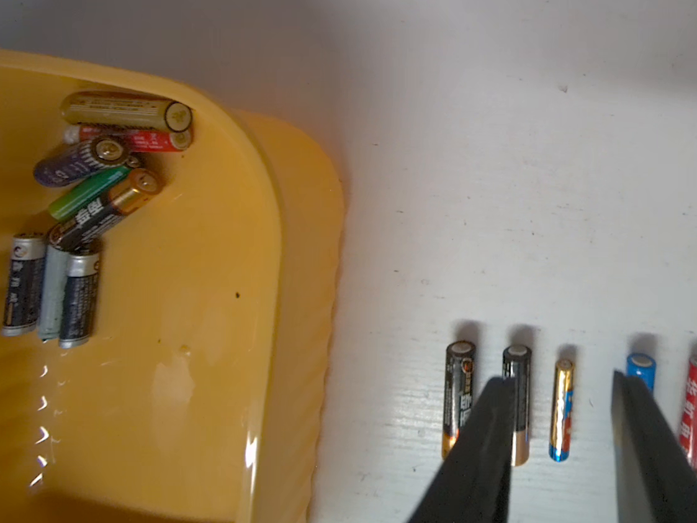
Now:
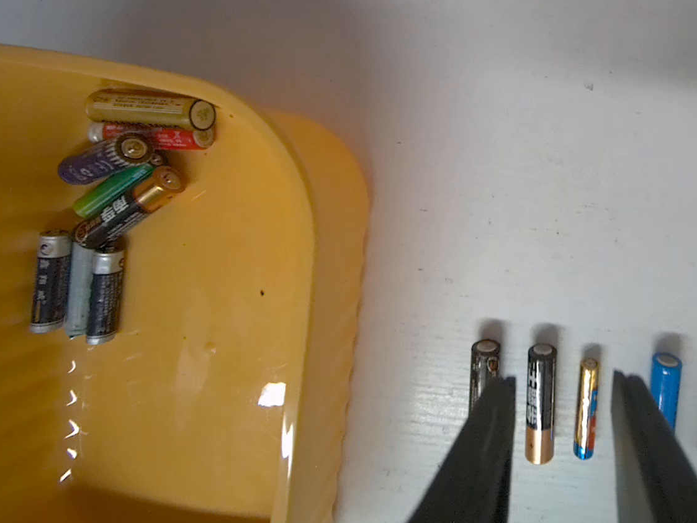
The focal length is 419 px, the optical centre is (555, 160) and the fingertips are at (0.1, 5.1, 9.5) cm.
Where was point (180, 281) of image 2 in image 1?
[155, 283]
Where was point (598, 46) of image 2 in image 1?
[573, 51]
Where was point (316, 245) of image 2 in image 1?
[282, 243]
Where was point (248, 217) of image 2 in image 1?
[224, 219]
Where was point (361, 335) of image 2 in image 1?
[336, 337]
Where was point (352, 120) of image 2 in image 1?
[329, 122]
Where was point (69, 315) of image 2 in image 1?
[42, 318]
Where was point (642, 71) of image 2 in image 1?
[617, 74]
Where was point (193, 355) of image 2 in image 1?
[167, 358]
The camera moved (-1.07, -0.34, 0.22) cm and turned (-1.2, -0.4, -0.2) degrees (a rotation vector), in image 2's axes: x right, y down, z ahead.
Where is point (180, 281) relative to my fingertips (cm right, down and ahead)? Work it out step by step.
In image 1: (155, 283)
Lens distortion: small
With the camera's turn undone = (155, 283) rotated by (1.2, 0.4, 0.2) degrees = (162, 271)
Shift in x = 162 - 180 = -18 px
Pixels from centre = 162 - 555 = -393 px
Depth = (focal length * move right - pixels from centre * move ahead) / shift = (419 * (-1.07) - (-393) * 0.22) / (-18) = (-448.33 - (-86.46)) / (-18) = -361.87 / (-18) = 20.1 cm
Right of the camera ~ -18.1 cm
Down from the camera ~ 5.4 cm
From the fingertips = (right, down, depth) - fingertips = (-18.1, 5.4, 20.1) - (0.1, 5.1, 9.5) = (-18.2, 0.3, 10.6) cm
Between the fingers? no
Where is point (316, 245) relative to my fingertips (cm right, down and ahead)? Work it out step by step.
In image 1: (282, 243)
Lens distortion: small
With the camera's turn undone = (282, 243) rotated by (1.2, 0.4, 0.2) degrees = (287, 233)
Shift in x = 287 - 316 = -29 px
Pixels from centre = 287 - 555 = -268 px
Depth = (focal length * move right - pixels from centre * move ahead) / shift = (419 * (-1.07) - (-268) * 0.22) / (-29) = (-448.33 - (-58.96)) / (-29) = -389.37 / (-29) = 13.4 cm
Right of the camera ~ -7.7 cm
Down from the camera ~ 2.5 cm
From the fingertips = (right, down, depth) - fingertips = (-7.7, 2.5, 13.4) - (0.1, 5.1, 9.5) = (-7.8, -2.6, 3.9) cm
Between the fingers? no
